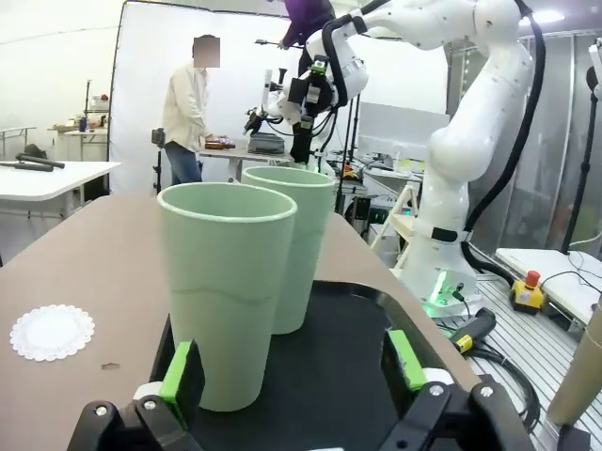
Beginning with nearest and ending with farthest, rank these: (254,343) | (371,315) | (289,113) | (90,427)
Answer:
(90,427) < (254,343) < (371,315) < (289,113)

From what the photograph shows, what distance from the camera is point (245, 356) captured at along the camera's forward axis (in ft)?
0.71

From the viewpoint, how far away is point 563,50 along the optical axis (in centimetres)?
208.4

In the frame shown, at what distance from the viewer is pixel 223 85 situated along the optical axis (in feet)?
9.75

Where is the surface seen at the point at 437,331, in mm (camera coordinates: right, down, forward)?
(169, 120, 373)

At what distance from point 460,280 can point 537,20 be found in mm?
3101

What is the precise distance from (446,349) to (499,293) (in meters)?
0.61

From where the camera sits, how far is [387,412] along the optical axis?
0.25 m

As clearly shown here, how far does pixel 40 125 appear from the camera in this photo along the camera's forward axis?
12.112 ft

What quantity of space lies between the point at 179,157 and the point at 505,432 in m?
2.42

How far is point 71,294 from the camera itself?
0.34 m

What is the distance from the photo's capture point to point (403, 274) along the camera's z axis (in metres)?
0.76

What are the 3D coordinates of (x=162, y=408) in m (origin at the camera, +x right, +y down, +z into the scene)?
(-0.042, 0.056, 0.092)

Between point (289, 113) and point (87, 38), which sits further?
point (87, 38)

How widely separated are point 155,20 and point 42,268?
10.585 feet

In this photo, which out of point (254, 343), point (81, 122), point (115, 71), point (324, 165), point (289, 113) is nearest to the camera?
point (254, 343)

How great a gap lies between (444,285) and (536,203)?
9.330 ft

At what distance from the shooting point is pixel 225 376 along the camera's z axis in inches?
8.48

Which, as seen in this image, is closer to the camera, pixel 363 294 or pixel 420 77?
pixel 363 294

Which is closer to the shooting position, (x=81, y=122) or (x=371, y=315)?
(x=371, y=315)

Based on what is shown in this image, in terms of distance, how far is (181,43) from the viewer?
9.099 ft

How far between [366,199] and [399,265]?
4.629 feet

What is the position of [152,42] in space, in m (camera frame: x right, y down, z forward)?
(-1.363, -1.792, 2.698)
